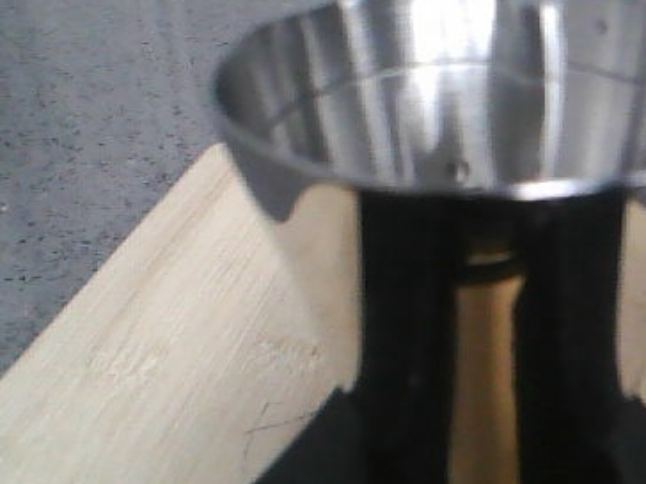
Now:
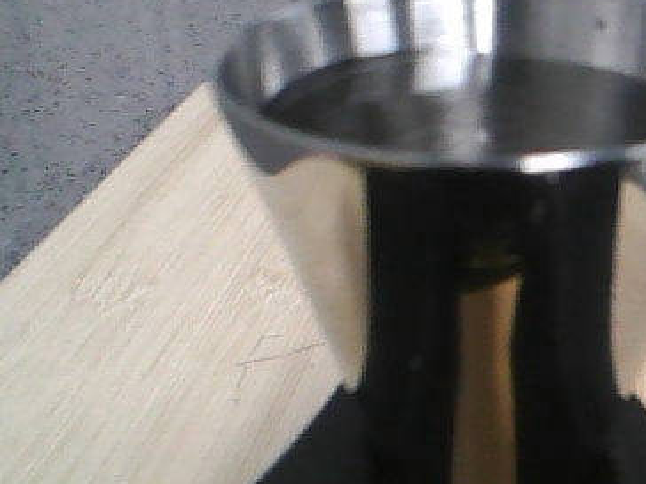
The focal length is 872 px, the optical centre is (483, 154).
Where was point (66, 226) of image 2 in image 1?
[81, 298]
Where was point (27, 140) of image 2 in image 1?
[43, 209]
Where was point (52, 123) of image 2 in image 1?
[67, 190]
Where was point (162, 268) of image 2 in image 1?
[172, 337]
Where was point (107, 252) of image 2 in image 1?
[120, 323]
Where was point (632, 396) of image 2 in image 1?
on the gripper
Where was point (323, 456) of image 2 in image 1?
on the gripper
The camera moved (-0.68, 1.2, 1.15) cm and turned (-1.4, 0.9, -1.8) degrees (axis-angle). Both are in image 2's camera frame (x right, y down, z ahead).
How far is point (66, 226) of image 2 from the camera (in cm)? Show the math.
Match in image 1: (81, 298)
Lens distortion: small
With the camera's turn undone = (81, 298) rotated by (1.4, -0.9, 1.8) degrees = (62, 264)
Parallax in y = 264 - 226 = 38 px
Pixels from centre = 264 - 154 = 110 px
Depth = (focal length × move down - pixels from centre × move ahead) / parallax = (872 × 1.2 - 110 × 1.15) / 38 = (1046.4 - 126.5) / 38 = 919.9 / 38 = 24.2 cm
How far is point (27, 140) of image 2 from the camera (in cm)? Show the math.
Match in image 1: (43, 209)
Lens distortion: small
With the camera's turn undone = (43, 209) rotated by (1.4, -0.9, 1.8) degrees = (25, 174)
Parallax in y = 174 - 140 = 34 px
Pixels from centre = 174 - 154 = 20 px
Depth = (focal length × move down - pixels from centre × move ahead) / parallax = (872 × 1.2 - 20 × 1.15) / 34 = (1046.4 - 23) / 34 = 1023.4 / 34 = 30.1 cm
